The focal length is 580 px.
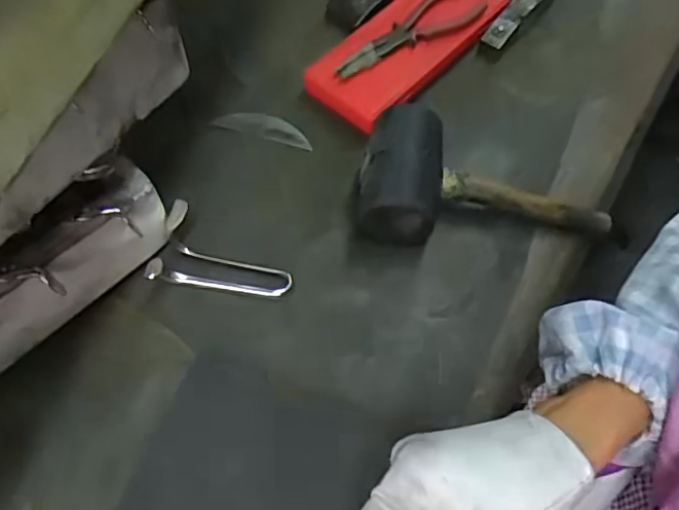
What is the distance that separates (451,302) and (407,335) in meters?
0.053

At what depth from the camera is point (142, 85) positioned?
41.2 cm

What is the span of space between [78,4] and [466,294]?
1.233 feet

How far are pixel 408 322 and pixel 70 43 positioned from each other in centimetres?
33.2

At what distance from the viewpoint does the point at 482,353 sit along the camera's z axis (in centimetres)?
49.6

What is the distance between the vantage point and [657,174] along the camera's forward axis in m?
1.660

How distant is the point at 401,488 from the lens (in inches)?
10.03

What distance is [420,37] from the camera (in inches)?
25.00

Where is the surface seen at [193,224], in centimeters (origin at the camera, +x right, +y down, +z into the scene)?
(-13.5, -2.8, 53.3)

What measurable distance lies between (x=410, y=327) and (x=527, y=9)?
428 mm

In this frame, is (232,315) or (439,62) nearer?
(232,315)

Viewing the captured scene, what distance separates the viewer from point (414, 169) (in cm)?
50.5

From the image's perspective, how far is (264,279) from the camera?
0.511 m

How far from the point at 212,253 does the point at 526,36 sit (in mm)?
448

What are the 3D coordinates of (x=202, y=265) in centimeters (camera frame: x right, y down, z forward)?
(-12.2, 1.0, 51.6)

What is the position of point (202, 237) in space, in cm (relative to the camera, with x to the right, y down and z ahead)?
(-12.5, -1.6, 52.8)

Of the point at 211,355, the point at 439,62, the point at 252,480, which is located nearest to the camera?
the point at 252,480

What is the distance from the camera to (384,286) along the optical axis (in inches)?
20.25

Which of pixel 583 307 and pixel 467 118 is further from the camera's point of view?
pixel 467 118

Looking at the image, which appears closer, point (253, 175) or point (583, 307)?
point (583, 307)

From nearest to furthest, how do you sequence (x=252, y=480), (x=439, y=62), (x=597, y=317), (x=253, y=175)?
(x=597, y=317), (x=252, y=480), (x=253, y=175), (x=439, y=62)

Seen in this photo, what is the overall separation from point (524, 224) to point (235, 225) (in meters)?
0.277

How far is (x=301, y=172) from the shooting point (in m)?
0.585
